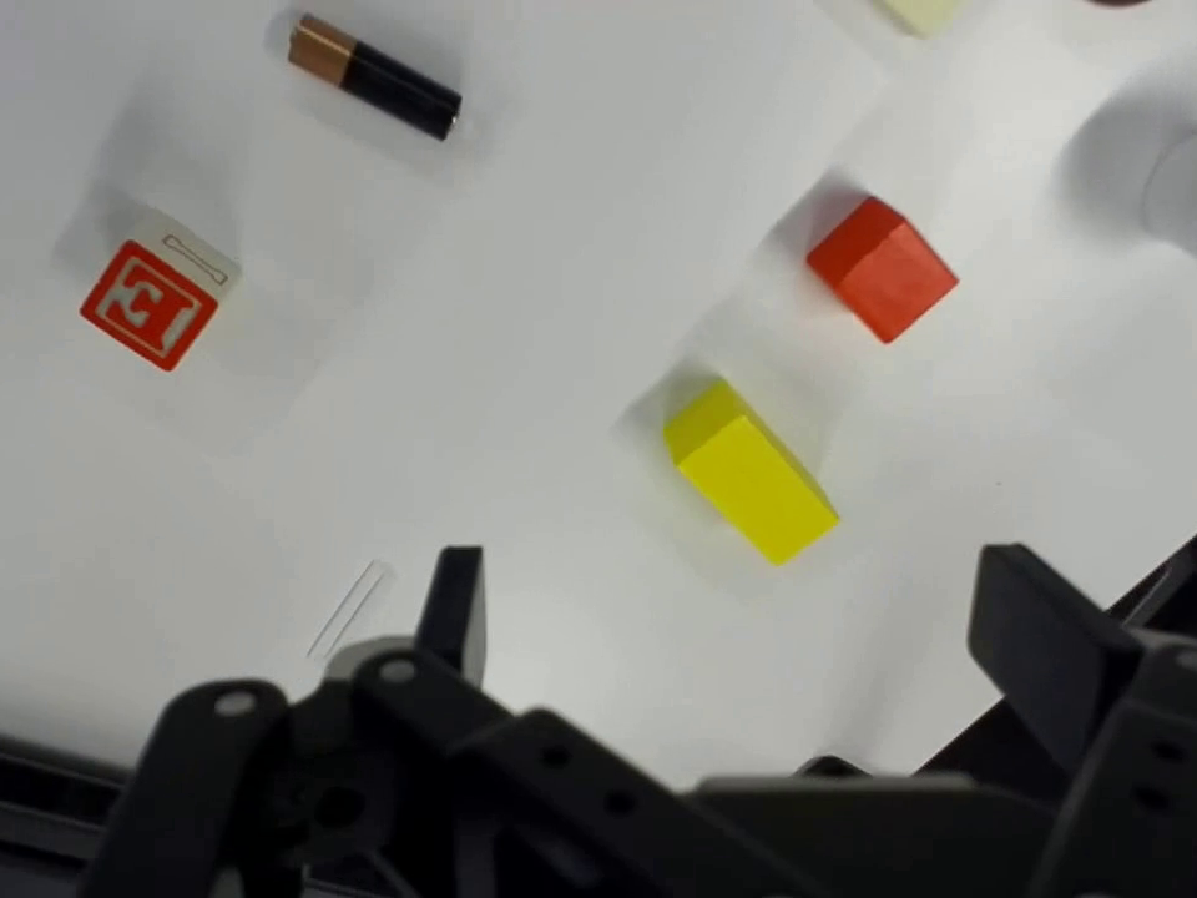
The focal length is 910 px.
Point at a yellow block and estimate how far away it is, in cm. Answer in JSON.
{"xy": [753, 478], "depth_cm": 31.2}
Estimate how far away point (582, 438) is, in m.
0.326
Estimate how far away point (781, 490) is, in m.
0.314
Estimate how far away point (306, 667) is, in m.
0.370
